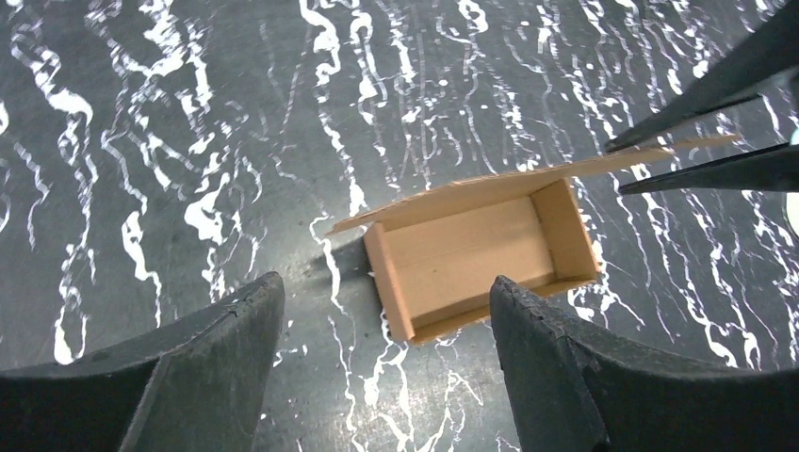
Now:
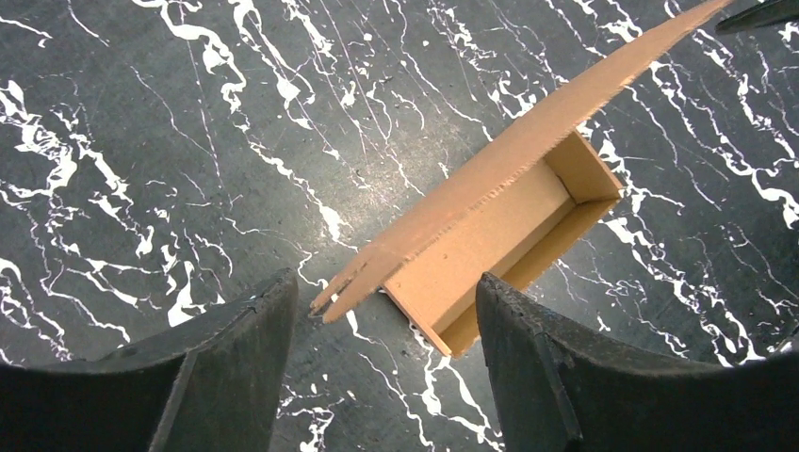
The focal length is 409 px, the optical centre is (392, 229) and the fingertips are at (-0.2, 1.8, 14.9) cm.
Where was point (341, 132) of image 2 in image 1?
[393, 137]
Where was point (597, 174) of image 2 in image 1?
[581, 249]
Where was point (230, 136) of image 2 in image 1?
[308, 100]
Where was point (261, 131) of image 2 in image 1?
[333, 108]
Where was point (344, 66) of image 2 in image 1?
[416, 93]
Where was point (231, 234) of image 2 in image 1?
[271, 171]
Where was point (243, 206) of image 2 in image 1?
[291, 154]
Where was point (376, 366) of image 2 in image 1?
[337, 335]
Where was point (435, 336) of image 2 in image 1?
[406, 329]
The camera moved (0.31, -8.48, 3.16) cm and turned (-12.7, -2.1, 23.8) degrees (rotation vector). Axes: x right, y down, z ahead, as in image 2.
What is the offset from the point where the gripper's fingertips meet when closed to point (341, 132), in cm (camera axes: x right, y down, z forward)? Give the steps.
Same point in image 1: (393, 137)
Lens distortion: small
Corrected for the turn = (393, 137) rotated by (12.7, 2.1, -23.8) degrees = (349, 43)
Disparity in y = 43 − 132 = -89 px
Pixels from centre = 43 − 229 = -186 px
Depth = (focal length × move down − pixels from centre × move ahead) / disparity = (409 × (-8.48) − (-186) × 3.16) / (-89) = (-3468.32 − (-587.76)) / (-89) = -2880.56 / (-89) = 32.4 cm
Right of the camera = (x − centre x) × depth / focal length = (341 − 392) × 32.4 / 409 = -4.0 cm
Down from the camera = (y − centre y) × depth / focal length = (132 − 229) × 32.4 / 409 = -7.7 cm
Offset = (right, down, depth) − fingertips = (-4.0, -7.7, 32.4) − (-0.2, 1.8, 14.9) = (-3.8, -9.5, 17.5) cm
Is that point where the fingertips would close? no
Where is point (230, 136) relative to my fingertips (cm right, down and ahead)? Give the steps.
Same point in image 1: (308, 100)
Lens distortion: small
Corrected for the turn = (308, 100) rotated by (12.7, 2.1, -23.8) degrees = (248, 43)
Disparity in y = 43 − 136 = -93 px
Pixels from centre = 43 − 229 = -186 px
Depth = (focal length × move down − pixels from centre × move ahead) / disparity = (409 × (-8.48) − (-186) × 3.16) / (-93) = (-3468.32 − (-587.76)) / (-93) = -2880.56 / (-93) = 31.0 cm
Right of the camera ≈ -12.4 cm
Down from the camera ≈ -7.2 cm
Offset = (right, down, depth) − fingertips = (-12.4, -7.2, 31.0) − (-0.2, 1.8, 14.9) = (-12.2, -9.0, 16.1) cm
Is that point where the fingertips would close? no
